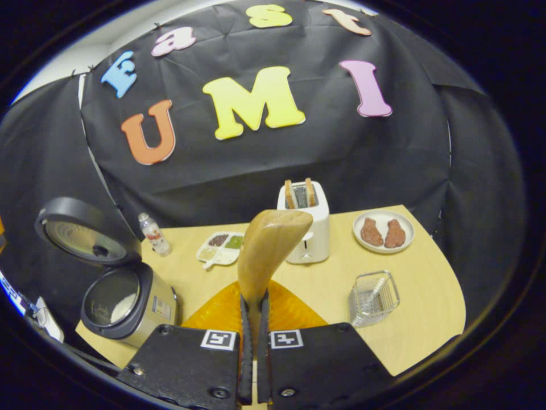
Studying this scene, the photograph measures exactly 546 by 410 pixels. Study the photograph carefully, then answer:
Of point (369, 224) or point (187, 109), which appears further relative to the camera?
point (187, 109)

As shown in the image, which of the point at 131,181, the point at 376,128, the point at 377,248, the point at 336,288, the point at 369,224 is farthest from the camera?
the point at 131,181

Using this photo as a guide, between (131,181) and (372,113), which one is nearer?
(372,113)

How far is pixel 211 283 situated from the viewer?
0.444 meters

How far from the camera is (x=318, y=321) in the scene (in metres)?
0.077

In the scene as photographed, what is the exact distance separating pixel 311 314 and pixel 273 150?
2.213ft

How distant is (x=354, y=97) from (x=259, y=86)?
1.250ft

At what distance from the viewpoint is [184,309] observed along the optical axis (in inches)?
14.11

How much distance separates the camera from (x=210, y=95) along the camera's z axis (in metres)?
0.589

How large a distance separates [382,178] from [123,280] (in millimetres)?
975

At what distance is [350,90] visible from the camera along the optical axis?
0.539 metres

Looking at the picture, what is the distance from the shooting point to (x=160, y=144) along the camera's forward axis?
0.655 metres

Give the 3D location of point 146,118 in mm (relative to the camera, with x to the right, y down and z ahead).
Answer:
(-550, -451, 584)

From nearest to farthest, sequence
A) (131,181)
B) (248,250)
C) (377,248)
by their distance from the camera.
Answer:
(248,250)
(377,248)
(131,181)

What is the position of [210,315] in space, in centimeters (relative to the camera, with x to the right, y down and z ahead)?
(-3.3, 7.1, 8.1)

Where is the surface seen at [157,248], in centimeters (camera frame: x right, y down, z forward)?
(-41.1, 18.0, 54.9)

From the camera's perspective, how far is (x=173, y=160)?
27.44 inches

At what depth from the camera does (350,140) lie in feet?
2.090

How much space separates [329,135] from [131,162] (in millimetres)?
906

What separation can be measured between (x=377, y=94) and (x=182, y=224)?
113.9cm

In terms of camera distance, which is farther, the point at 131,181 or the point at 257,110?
the point at 131,181

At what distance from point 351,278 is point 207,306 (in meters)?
0.402

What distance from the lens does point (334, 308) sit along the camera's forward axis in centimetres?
31.9
